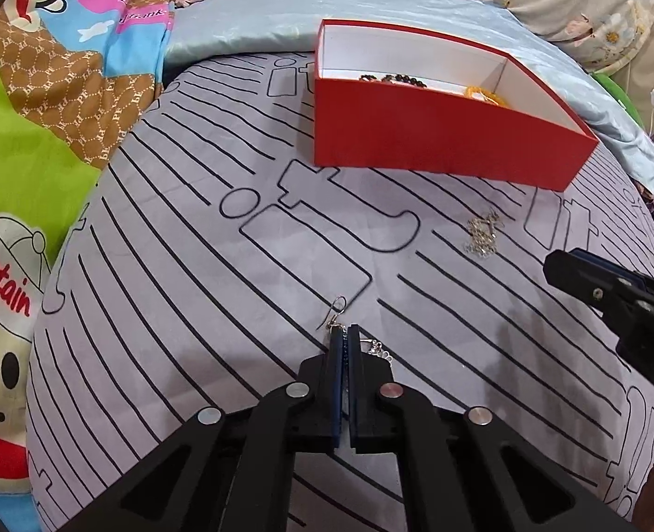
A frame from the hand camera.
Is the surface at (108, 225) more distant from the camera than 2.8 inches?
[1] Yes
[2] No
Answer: 1
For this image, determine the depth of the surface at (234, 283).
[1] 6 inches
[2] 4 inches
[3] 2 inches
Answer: 1
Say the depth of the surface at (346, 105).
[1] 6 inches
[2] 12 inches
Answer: 1
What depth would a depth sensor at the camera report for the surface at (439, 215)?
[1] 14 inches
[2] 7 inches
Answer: 2
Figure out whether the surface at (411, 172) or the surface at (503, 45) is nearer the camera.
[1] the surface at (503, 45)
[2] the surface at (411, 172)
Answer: 2
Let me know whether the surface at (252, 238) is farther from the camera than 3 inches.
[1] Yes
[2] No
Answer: 1
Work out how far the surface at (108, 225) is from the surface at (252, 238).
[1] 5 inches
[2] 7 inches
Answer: 1
